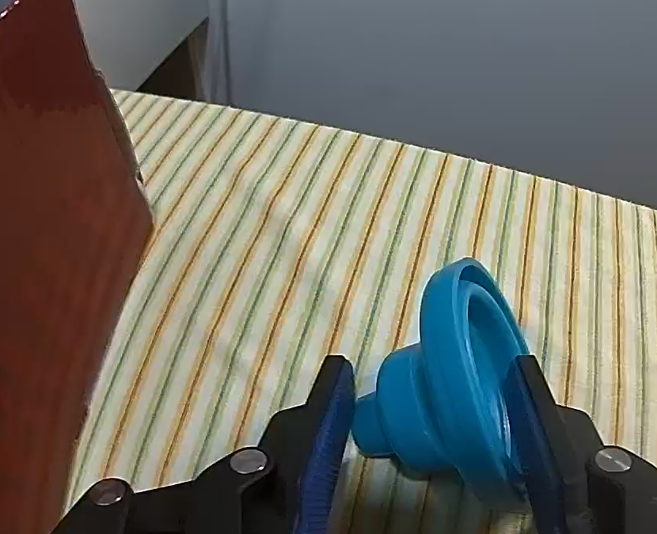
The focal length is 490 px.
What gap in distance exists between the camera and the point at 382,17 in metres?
0.412

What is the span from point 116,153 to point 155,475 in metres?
0.093

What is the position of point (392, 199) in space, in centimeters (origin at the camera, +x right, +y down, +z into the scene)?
(2.3, -2.4, 17.3)

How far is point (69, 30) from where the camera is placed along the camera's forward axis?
96mm

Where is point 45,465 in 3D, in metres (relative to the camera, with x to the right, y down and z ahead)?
(-0.083, 0.055, 0.112)

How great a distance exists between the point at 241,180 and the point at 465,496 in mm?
132

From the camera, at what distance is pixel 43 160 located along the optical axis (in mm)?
102

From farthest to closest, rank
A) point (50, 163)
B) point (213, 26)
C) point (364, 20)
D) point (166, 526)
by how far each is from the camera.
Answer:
point (213, 26) → point (364, 20) → point (50, 163) → point (166, 526)

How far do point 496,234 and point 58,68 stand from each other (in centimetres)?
14.8

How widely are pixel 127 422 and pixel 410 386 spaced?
85mm

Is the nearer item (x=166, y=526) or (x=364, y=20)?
(x=166, y=526)

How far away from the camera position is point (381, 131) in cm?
52.9

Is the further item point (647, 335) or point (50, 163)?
point (647, 335)

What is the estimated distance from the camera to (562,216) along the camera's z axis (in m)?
0.168

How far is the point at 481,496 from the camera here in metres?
0.097

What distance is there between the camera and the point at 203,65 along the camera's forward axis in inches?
20.11

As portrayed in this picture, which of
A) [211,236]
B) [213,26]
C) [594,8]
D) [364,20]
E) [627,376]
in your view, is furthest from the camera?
[213,26]

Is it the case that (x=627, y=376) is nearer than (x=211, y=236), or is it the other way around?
(x=627, y=376)

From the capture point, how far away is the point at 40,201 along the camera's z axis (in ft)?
0.343

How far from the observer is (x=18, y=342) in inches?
4.01

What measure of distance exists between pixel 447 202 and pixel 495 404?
0.302ft

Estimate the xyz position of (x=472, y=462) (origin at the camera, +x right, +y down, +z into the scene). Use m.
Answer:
(0.028, 0.041, 0.091)

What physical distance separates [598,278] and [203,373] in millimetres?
136
